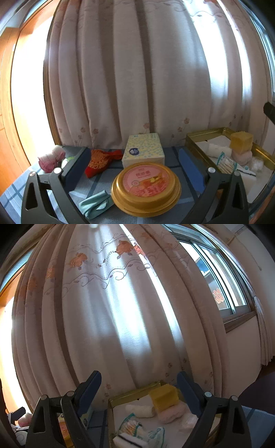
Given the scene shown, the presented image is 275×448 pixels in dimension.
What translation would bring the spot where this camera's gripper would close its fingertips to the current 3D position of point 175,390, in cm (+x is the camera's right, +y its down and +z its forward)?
(8.5, 7.4, 8.8)

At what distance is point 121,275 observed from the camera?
1.174ft

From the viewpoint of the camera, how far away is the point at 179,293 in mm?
283

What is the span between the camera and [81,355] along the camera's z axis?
32.1cm

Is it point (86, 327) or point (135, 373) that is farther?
point (135, 373)

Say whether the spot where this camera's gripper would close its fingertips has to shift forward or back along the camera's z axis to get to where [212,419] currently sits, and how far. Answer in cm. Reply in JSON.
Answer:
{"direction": "back", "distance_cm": 9.0}

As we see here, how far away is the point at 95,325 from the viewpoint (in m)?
0.33

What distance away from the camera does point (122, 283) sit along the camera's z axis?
1.187 feet

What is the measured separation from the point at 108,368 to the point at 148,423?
214mm

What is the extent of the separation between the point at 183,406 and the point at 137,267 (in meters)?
0.48

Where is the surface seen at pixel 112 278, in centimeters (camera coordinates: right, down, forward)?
(-10.7, -26.4, 36.7)

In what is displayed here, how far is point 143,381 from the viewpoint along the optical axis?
0.37m

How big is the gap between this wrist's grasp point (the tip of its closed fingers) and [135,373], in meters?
0.25

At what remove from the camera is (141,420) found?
0.740ft

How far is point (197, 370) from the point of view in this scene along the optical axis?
11.79 inches

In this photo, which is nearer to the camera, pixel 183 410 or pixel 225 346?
pixel 183 410

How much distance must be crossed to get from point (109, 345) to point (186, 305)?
27.3cm

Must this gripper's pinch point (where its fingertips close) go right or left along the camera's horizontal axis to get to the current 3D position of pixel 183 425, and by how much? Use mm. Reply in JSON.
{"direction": "right", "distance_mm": 90}

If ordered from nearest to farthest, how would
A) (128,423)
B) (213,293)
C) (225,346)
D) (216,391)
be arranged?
(128,423) → (216,391) → (225,346) → (213,293)

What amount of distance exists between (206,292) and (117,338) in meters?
0.40

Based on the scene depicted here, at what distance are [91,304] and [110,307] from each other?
0.08 m

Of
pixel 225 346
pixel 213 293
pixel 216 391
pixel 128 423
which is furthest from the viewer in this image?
pixel 213 293

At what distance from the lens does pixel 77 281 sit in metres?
0.31

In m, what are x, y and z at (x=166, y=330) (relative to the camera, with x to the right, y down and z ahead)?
(0.103, -0.046, 0.377)

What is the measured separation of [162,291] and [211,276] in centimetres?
97.0

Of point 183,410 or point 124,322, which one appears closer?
point 183,410

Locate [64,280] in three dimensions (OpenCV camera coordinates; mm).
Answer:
(-311, -262, 305)
